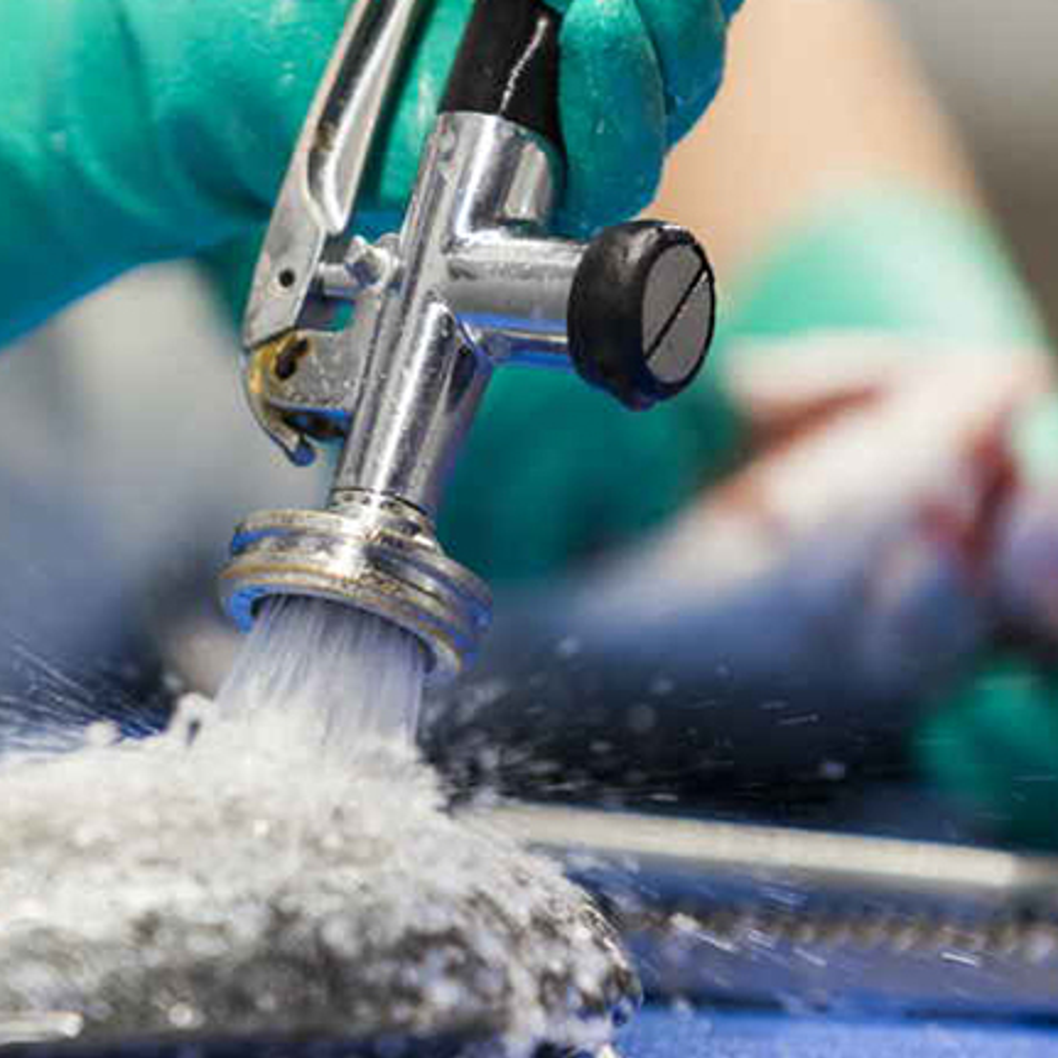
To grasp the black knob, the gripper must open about 4 cm.
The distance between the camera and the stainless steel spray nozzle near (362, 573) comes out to 61 cm.
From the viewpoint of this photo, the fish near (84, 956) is 55 cm away.
